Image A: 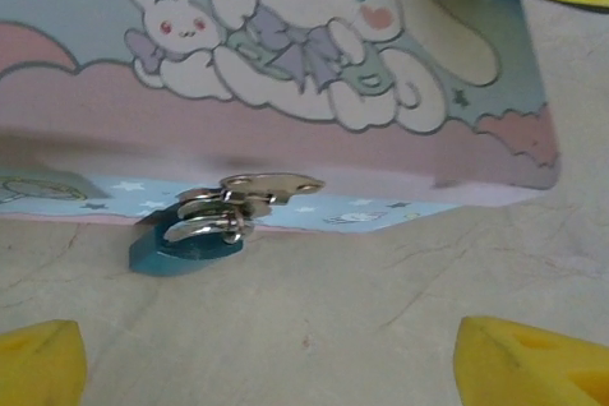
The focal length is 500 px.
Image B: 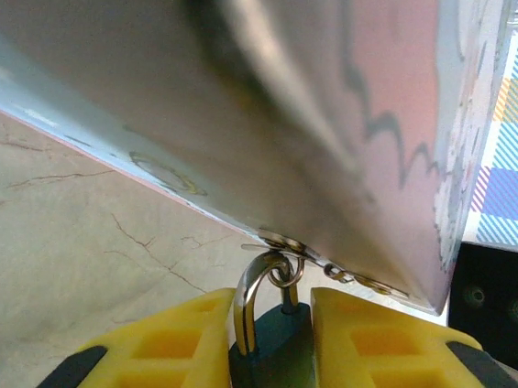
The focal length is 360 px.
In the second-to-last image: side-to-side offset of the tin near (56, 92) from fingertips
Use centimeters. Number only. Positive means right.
-3.2

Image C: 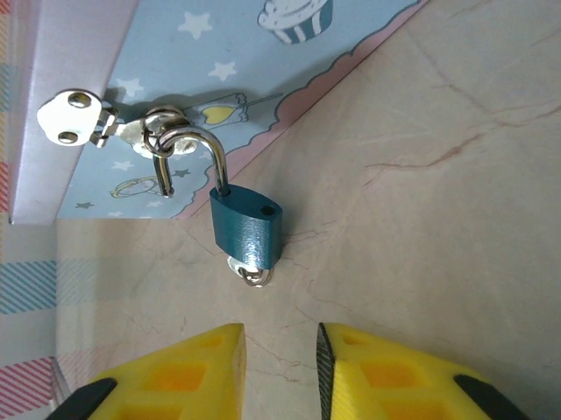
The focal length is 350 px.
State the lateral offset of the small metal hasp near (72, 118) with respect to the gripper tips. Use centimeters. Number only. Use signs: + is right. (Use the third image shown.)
-5.2

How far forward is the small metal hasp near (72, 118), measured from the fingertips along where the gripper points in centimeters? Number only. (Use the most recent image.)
1.7

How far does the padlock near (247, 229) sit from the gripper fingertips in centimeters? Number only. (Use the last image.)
3.5

